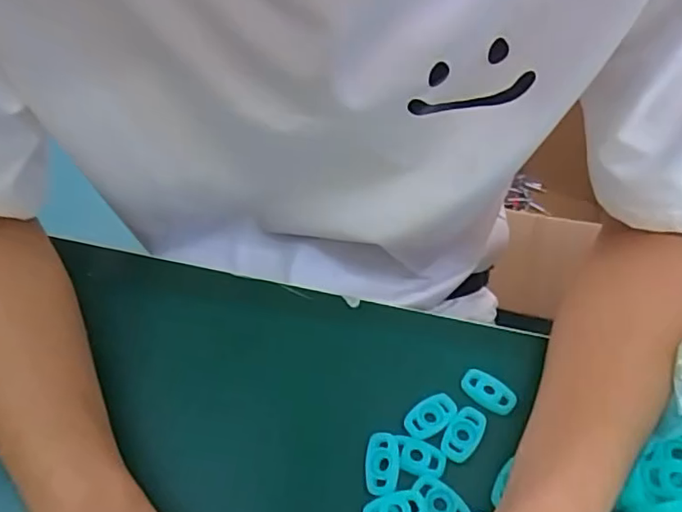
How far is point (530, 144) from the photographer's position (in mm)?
307

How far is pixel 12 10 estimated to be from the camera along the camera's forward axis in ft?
0.856

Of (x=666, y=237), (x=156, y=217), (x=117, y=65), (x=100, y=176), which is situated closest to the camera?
(x=117, y=65)

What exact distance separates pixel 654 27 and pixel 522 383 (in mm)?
201

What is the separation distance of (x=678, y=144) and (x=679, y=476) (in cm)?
16.7

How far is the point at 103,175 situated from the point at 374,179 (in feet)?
0.579

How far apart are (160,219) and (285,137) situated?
0.454ft

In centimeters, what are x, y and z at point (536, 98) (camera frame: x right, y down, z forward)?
(10.0, -8.0, 28.9)

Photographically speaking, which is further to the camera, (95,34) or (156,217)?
(156,217)

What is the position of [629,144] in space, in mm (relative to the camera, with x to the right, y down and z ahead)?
(153, -59, 300)

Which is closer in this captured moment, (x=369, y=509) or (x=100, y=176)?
(x=369, y=509)

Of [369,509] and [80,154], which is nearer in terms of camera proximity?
[369,509]

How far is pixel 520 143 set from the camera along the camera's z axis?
1.011 ft

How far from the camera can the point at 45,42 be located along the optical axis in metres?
0.277

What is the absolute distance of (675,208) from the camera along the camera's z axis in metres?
0.314

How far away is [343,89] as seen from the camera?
276 millimetres

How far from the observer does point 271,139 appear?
0.339 m

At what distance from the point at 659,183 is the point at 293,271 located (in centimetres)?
25.2

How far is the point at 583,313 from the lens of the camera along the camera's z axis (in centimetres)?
33.7

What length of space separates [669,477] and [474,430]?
0.097 m

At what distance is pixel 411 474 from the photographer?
30.3 centimetres

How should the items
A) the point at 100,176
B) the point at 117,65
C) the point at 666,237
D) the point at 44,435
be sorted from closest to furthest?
1. the point at 44,435
2. the point at 117,65
3. the point at 666,237
4. the point at 100,176

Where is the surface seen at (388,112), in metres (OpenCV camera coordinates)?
(0.025, -0.074, 0.293)
